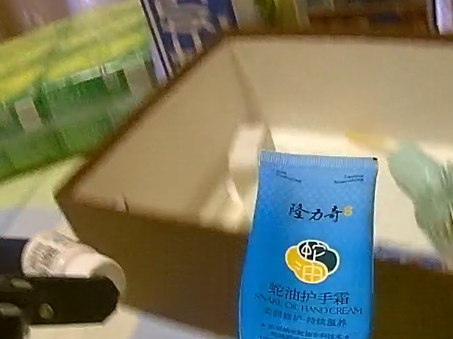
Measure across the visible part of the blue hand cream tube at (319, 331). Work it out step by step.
Physical span ≈ 3.5 cm
Opposite edges: (239, 328), (369, 334)
Span in pixels = √((369 − 239)² + (334 − 328)²) = 130 px
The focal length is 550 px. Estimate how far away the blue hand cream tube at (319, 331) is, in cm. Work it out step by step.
Distance = focal length × physical span / span in pixels = 550 × 3.5 / 130 = 14.8 cm
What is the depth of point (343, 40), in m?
0.45
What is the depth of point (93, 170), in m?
0.37
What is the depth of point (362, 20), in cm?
47.7
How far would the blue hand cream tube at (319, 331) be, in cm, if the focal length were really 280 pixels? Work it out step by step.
Distance = focal length × physical span / span in pixels = 280 × 3.5 / 130 = 7.5 cm
